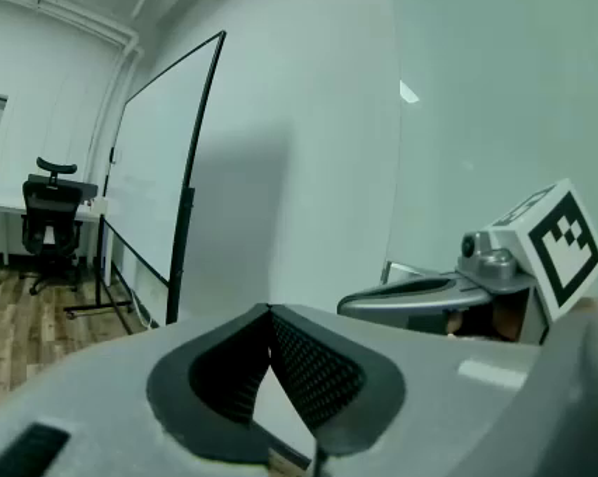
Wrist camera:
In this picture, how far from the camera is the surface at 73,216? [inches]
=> The depth is 48.2in.
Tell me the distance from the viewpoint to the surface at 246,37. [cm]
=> It's roughly 93.2cm from the lens.
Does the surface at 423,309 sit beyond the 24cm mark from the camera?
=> Nope.
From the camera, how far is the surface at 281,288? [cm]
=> 80.1cm from the camera.
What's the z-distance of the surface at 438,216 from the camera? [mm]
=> About 469mm from the camera.
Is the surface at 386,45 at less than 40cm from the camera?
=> Nope.
